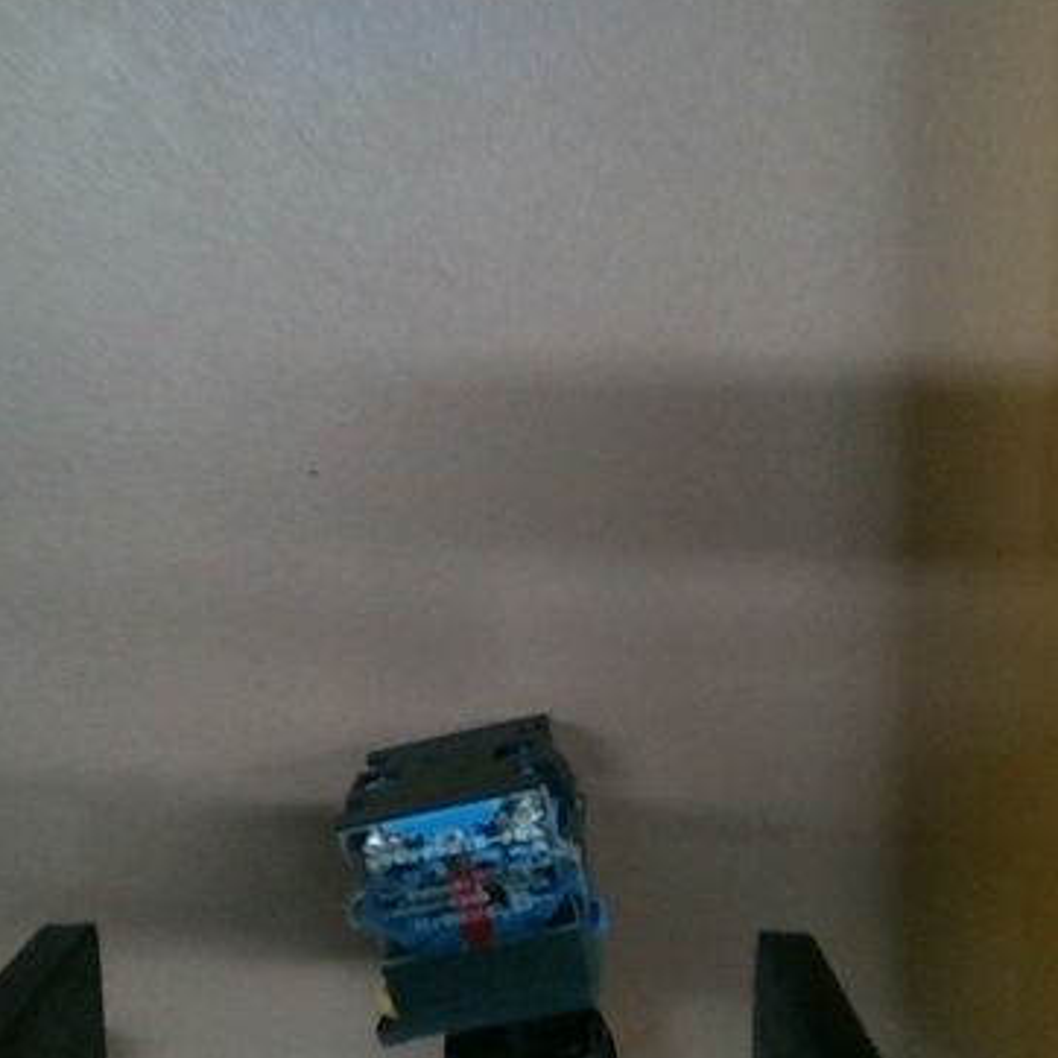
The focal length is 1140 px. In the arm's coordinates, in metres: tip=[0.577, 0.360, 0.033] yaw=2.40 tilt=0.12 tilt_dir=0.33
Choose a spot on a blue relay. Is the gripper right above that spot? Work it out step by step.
Blue relay: pixel (477, 901)
Going straight down, the gripper lands at: (445, 924)
Error right in the image: about 0.005 m
Error up in the image: about 0.003 m
Image right, in the arm's axes = (cos(yaw), sin(yaw)) = (cos(2.40), sin(2.40)) = (-0.737, 0.675)
Image up, in the arm's axes = (-sin(yaw), cos(yaw)) = (-0.675, -0.737)
Move = error right * image right + error up * image up = 0.005 * (-0.737, 0.675) + 0.003 * (-0.675, -0.737) = (-0.006, 0.001) m
Target = tip + move = (0.577, 0.360) + (-0.006, 0.001) = (0.571, 0.361) m
Length of the move = sqrt((-0.006)^2 + 0.001^2) = 0.006 m
Lined up (within 0.02 m)? 0.006 < 0.02, so yes
